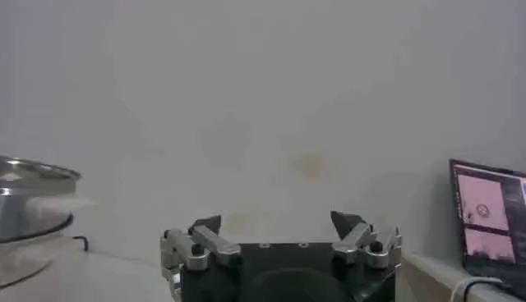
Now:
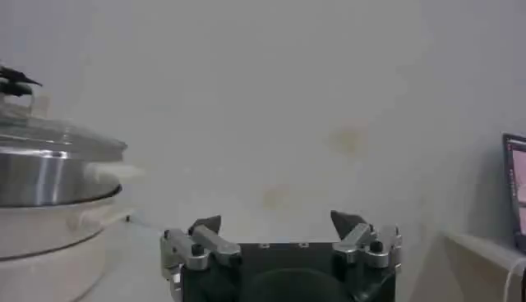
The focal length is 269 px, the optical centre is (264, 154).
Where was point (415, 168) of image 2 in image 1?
[372, 192]
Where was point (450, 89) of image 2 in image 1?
[402, 117]
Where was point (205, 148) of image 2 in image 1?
[169, 173]
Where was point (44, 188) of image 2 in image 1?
out of view
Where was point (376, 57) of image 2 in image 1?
[334, 88]
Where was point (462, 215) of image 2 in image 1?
[416, 236]
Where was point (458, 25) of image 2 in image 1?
[405, 60]
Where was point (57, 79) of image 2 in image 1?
[14, 102]
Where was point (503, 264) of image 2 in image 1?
[448, 284]
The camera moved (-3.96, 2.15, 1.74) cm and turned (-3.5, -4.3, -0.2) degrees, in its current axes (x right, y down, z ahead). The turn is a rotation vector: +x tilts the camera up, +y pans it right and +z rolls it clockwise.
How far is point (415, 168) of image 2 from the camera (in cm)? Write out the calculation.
In image 1: (372, 192)
Lens distortion: small
Corrected for the turn = (372, 192) rotated by (3.5, 4.3, 0.2) degrees = (395, 177)
Disparity in x = 395 − 415 = -20 px
Pixels from centre = 395 − 264 = 131 px
Depth = (focal length × move right − pixels from centre × move ahead) / disparity = (269 × (-3.96) − 131 × 1.74) / (-20) = (-1065.24 − 227.94) / (-20) = -1293.18 / (-20) = 64.7 cm
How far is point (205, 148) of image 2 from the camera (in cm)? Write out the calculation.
In image 1: (169, 173)
Lens distortion: small
Corrected for the turn = (169, 173) rotated by (3.5, 4.3, 0.2) degrees = (191, 156)
Disparity in x = 191 − 205 = -14 px
Pixels from centre = 191 − 264 = -73 px
Depth = (focal length × move right − pixels from centre × move ahead) / disparity = (269 × (-3.96) − (-73) × 1.74) / (-14) = (-1065.24 − (-127.02)) / (-14) = -938.22 / (-14) = 67.0 cm
